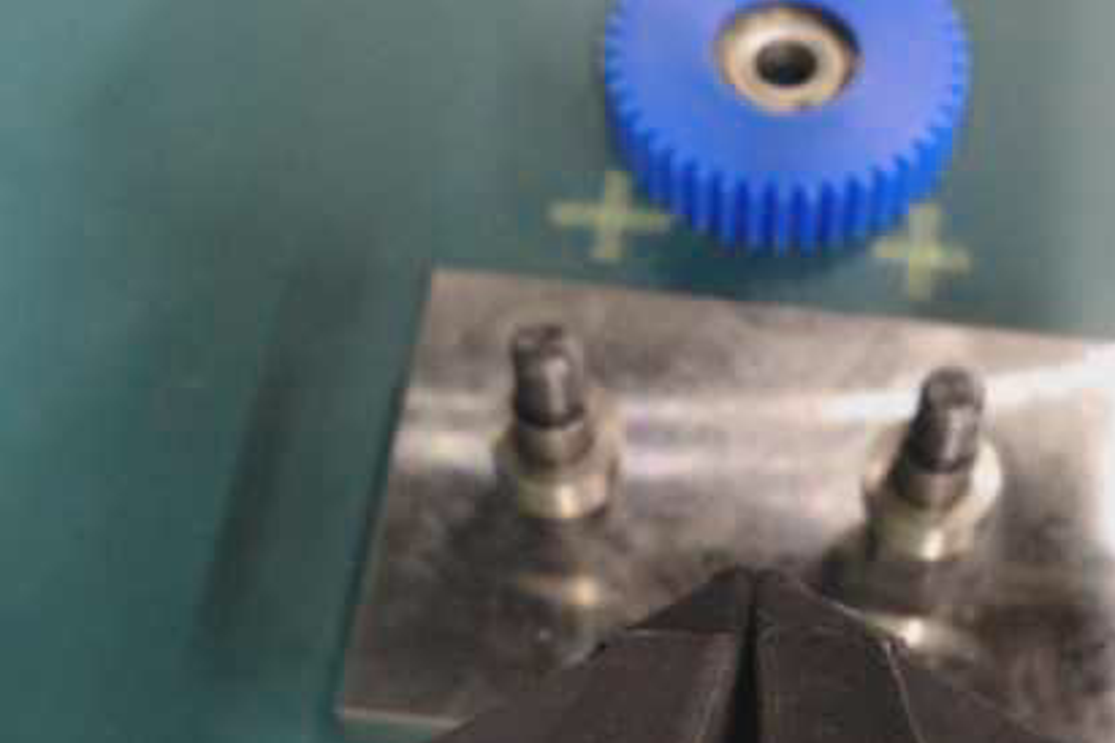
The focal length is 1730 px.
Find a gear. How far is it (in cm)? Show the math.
Position in the image: (782, 52)
Opposite edges: (606, 85), (967, 85)
Size in pixels = 967 - 606 = 361 px
Physical size ≈ 7.7 cm
Depth = focal length · physical size / size in pixels = 1730 · 7.7 / 361 = 36.9 cm
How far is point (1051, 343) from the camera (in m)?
0.350
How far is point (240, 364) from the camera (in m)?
0.360
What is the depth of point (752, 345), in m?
0.345
